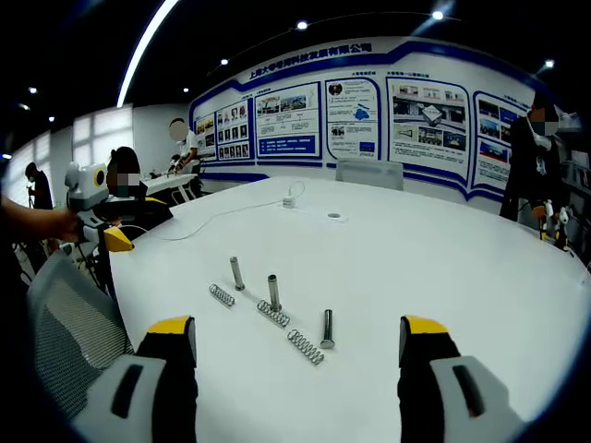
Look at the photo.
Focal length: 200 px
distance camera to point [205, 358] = 0.6 ft
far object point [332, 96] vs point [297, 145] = Point [297, 145]
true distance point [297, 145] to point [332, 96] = 2.7 ft
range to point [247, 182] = 11.0 ft
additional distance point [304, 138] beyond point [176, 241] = 6.4 ft
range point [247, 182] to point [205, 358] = 11.2 ft
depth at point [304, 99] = 7.0 ft
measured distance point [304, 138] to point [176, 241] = 7.6 ft
